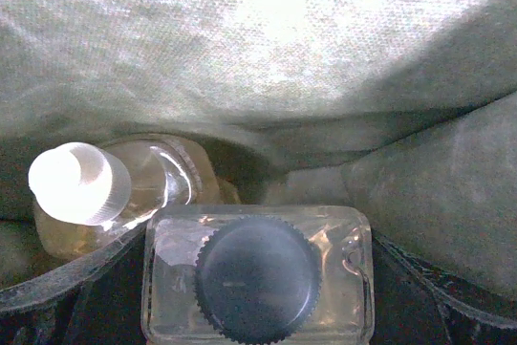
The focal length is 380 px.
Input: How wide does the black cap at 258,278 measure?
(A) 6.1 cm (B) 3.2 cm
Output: (B)
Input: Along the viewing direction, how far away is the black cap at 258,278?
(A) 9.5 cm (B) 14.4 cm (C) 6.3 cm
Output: (A)
